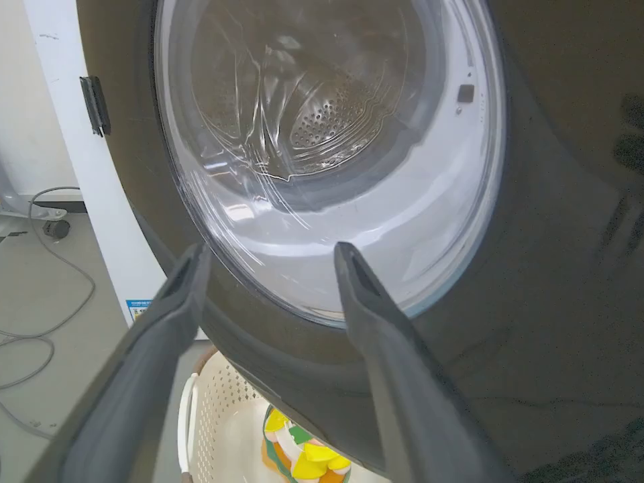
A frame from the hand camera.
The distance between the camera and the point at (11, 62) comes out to 26.9 inches.
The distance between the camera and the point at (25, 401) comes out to 19.6 inches.
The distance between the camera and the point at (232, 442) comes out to 19.5 inches.
